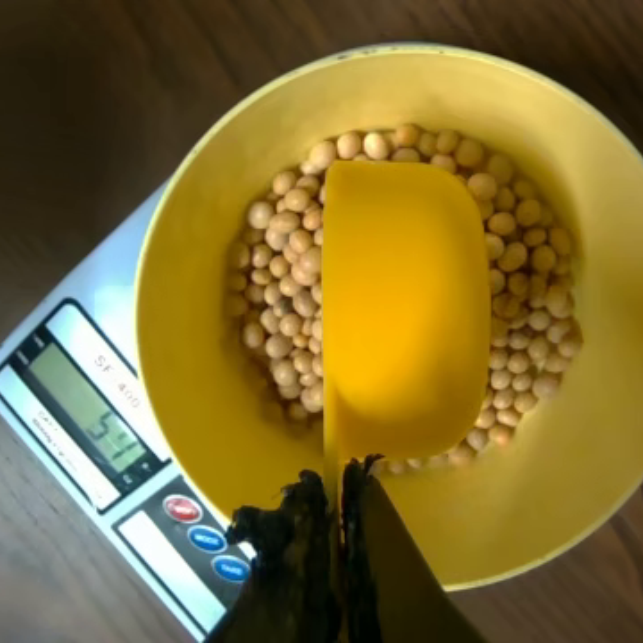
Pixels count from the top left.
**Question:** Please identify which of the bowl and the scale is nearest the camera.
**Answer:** bowl

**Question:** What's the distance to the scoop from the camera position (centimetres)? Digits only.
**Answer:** 10.5

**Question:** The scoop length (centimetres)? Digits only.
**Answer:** 5.7

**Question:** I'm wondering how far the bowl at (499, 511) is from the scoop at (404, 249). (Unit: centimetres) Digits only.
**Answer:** 7.8

